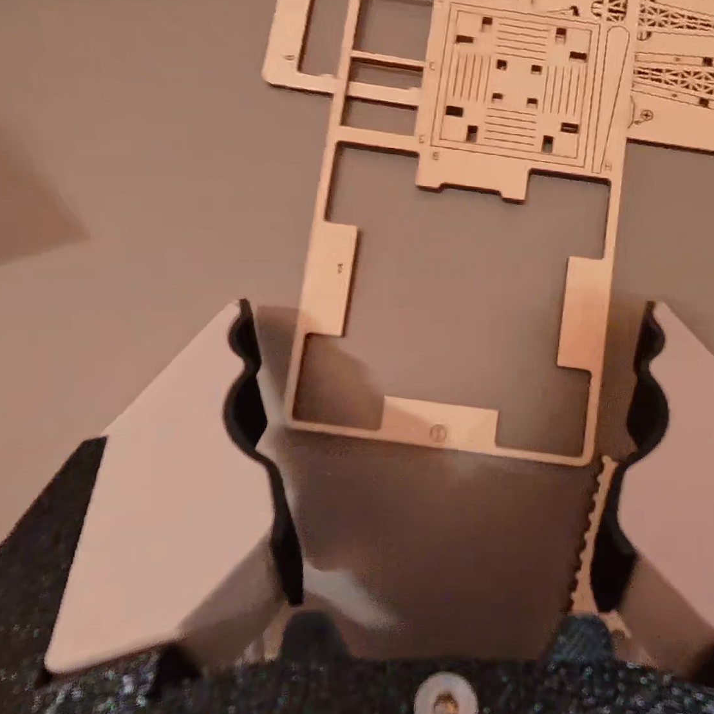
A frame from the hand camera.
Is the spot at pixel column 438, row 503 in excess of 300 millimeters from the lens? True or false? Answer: false
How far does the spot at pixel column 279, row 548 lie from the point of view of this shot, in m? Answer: about 0.074 meters
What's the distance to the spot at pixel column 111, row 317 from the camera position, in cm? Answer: about 17.0 centimeters
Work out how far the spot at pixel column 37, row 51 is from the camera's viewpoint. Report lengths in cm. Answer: about 18.3 centimeters
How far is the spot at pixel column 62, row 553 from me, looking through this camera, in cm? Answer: about 7.7 centimeters
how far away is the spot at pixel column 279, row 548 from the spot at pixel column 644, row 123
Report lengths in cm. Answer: about 16.0 centimeters
